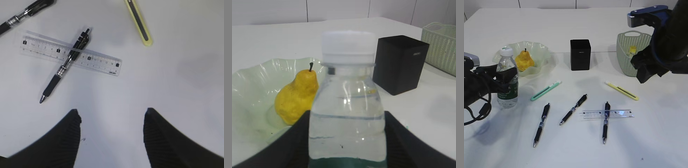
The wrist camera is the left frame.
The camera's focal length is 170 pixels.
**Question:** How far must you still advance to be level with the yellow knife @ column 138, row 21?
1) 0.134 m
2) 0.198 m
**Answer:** 2)

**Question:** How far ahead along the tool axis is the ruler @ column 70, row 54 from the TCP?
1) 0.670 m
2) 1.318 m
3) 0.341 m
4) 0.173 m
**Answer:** 4)

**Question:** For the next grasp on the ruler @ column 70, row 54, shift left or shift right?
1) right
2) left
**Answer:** 2)

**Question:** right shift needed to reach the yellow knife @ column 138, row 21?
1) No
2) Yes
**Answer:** 2)

